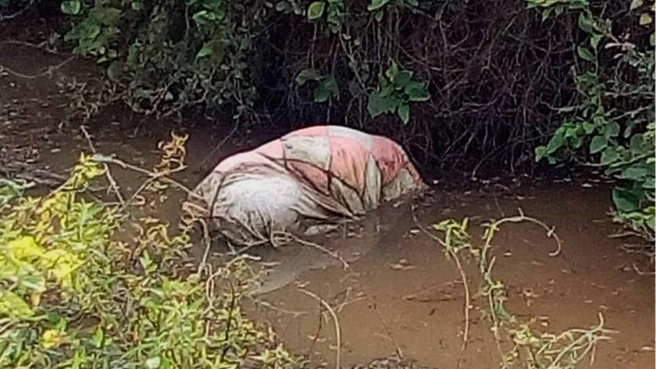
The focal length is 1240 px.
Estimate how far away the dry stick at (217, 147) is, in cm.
585.7
